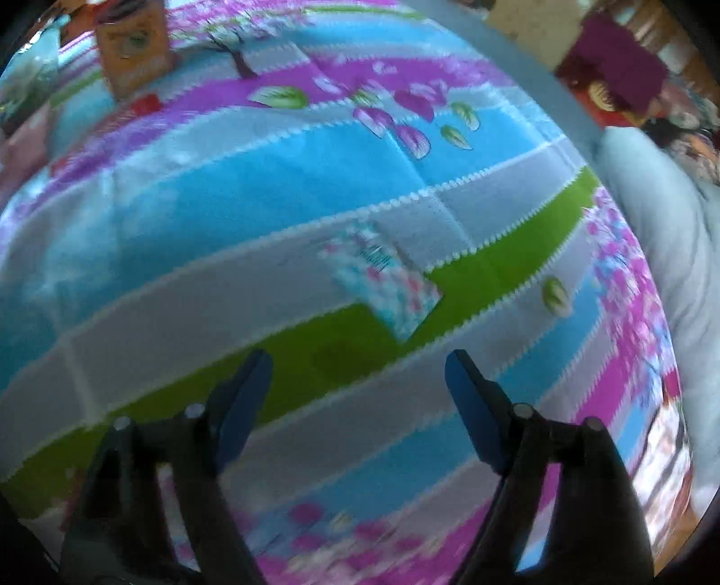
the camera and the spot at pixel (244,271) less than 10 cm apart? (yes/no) no
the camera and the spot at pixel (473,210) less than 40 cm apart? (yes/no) yes
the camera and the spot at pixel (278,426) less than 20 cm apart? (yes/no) yes
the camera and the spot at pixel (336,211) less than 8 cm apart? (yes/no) no
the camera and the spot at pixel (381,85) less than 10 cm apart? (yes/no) no
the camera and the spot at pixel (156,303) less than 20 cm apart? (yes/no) yes
